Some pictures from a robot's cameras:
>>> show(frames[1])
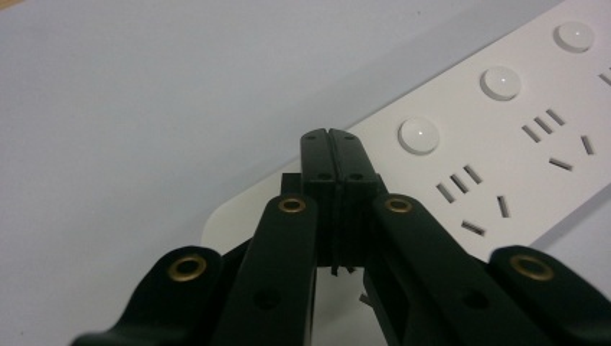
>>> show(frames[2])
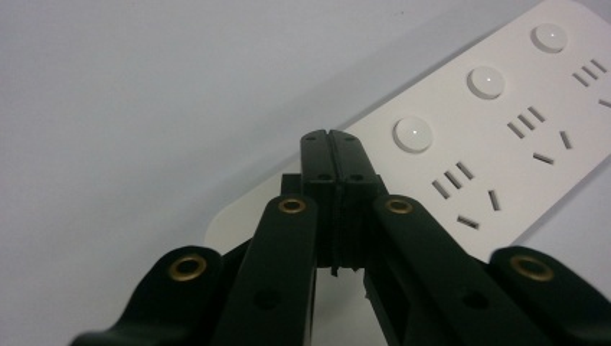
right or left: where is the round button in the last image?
right

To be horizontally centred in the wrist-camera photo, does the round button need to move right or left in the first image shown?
left

